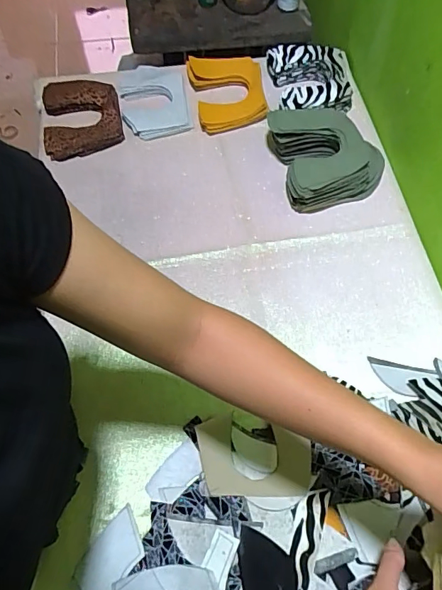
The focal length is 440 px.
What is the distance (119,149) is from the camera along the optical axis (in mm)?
795

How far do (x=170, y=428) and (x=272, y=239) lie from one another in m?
0.333

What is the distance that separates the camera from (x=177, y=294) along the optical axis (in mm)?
354

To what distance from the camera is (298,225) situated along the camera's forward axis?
72.7 centimetres

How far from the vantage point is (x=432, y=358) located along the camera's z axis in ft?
2.034

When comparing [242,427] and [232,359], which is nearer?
[232,359]

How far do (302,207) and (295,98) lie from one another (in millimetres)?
234

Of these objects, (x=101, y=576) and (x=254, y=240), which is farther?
(x=254, y=240)

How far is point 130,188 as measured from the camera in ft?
2.490

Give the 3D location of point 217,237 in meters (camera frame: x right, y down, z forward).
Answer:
(-0.006, -0.094, 0.721)

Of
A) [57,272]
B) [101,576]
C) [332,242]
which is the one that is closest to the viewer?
[57,272]

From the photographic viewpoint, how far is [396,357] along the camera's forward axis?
62.2cm

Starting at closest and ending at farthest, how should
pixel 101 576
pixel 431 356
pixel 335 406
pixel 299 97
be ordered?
pixel 335 406
pixel 101 576
pixel 431 356
pixel 299 97

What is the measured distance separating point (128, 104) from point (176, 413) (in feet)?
1.930

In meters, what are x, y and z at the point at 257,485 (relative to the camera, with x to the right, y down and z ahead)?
(0.043, 0.224, 0.519)

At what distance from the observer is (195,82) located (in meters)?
0.841

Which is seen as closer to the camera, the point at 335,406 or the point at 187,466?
the point at 335,406

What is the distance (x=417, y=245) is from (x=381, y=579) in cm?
49.4

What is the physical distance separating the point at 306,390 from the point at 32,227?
22.6cm

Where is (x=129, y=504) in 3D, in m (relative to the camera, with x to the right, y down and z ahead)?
(-0.112, 0.256, 0.540)

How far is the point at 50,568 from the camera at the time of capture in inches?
20.05

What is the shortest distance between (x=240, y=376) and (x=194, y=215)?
0.438m

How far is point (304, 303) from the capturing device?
66.6cm
